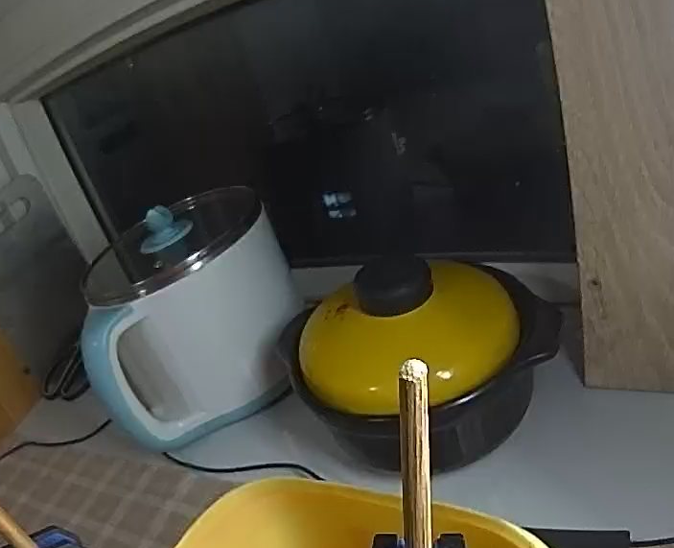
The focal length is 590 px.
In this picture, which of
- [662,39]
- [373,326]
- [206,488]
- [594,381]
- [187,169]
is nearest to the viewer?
[662,39]

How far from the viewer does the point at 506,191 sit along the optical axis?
1.588ft

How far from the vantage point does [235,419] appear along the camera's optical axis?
1.582 feet

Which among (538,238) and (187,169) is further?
(187,169)

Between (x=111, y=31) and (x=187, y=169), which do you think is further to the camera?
(x=187, y=169)

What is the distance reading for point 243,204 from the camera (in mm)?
480

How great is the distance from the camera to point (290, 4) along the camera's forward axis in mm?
469

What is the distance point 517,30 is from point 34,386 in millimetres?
648

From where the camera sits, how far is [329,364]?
363 mm

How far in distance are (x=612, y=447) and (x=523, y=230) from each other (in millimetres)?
219

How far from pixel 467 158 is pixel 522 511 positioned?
11.44 inches

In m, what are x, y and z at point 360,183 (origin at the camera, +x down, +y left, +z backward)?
(-0.084, -0.020, -0.548)

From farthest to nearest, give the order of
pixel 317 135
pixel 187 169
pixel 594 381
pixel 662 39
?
pixel 187 169 > pixel 317 135 > pixel 594 381 > pixel 662 39

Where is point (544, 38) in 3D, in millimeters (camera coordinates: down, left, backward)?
(-181, -144, -397)

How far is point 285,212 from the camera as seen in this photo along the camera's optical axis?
0.609 m

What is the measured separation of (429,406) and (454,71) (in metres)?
0.270

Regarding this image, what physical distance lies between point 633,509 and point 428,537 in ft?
0.844

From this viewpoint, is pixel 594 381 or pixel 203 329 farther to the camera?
pixel 203 329

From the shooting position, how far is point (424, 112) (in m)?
0.478

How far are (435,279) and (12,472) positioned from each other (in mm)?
491

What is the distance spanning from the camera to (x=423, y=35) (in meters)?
0.439

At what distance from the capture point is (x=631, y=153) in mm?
308

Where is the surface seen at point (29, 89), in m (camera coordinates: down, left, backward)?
(-0.230, 0.360, -0.603)
